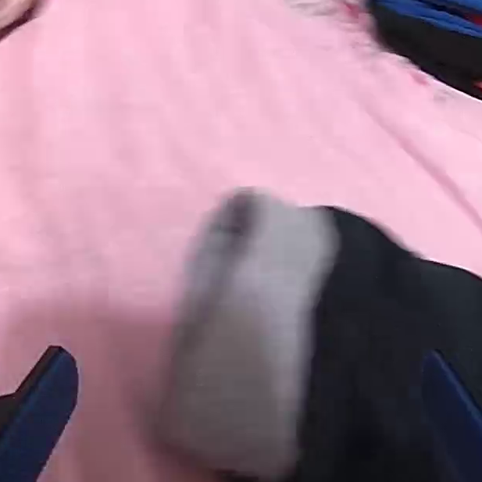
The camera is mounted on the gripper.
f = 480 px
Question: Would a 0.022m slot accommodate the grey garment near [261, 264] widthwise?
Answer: no

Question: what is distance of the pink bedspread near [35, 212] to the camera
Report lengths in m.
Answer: roughly 0.209m

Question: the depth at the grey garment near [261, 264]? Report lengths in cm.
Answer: roughly 17.1cm

